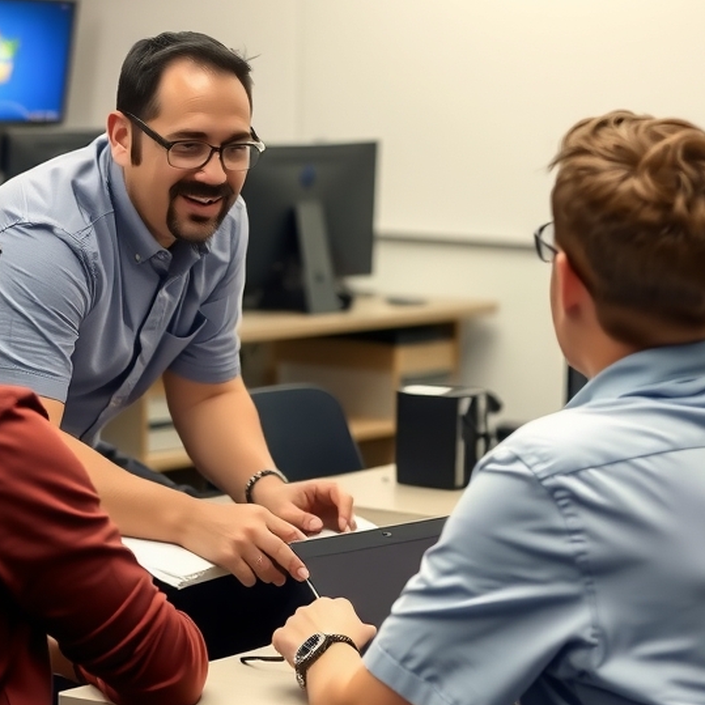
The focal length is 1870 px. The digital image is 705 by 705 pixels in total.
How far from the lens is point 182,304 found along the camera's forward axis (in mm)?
3044

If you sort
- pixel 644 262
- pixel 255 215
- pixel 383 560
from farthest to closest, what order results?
pixel 255 215 → pixel 383 560 → pixel 644 262

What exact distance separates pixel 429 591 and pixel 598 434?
0.65ft

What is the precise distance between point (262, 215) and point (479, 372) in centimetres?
112

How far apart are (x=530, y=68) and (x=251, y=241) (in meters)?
1.16

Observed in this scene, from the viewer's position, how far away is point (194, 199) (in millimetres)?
2834

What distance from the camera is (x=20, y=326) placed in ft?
8.91

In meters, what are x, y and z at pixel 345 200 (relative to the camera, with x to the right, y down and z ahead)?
(-0.02, -0.47, 5.80)

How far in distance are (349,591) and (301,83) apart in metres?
4.41

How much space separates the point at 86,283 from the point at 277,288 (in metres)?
2.95

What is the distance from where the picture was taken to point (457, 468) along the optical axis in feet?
11.3

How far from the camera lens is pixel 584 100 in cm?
591

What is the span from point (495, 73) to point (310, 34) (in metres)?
0.74

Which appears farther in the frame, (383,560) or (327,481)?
(327,481)

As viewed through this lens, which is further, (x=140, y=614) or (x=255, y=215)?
(x=255, y=215)

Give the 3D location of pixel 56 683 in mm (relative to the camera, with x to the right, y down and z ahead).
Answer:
(-368, 412, 2353)

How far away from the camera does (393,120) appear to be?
6297mm

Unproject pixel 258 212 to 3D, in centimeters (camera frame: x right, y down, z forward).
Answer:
(-28, -41, 551)

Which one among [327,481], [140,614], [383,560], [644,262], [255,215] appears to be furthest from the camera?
[255,215]

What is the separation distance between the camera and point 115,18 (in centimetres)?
692

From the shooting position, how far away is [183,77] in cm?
280

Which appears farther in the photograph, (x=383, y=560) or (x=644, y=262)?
(x=383, y=560)

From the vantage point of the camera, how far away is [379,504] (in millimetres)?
3260
